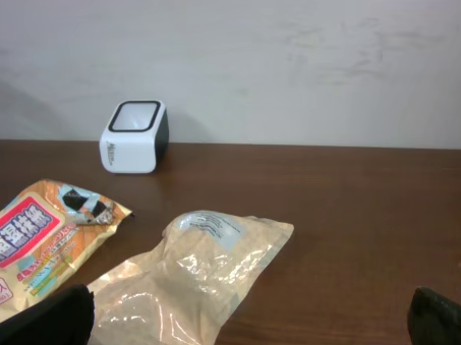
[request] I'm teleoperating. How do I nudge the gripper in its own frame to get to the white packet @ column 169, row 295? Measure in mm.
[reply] It's 71mm to the left, 139mm down and 148mm forward.
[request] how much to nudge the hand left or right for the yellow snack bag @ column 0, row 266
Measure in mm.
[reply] 230mm to the left or so.
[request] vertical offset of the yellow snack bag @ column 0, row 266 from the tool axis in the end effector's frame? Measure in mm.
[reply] Go 124mm down.
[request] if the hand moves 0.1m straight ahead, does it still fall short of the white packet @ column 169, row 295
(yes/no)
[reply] Yes
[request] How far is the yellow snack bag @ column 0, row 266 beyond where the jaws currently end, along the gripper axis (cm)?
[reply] It's 16.8cm.
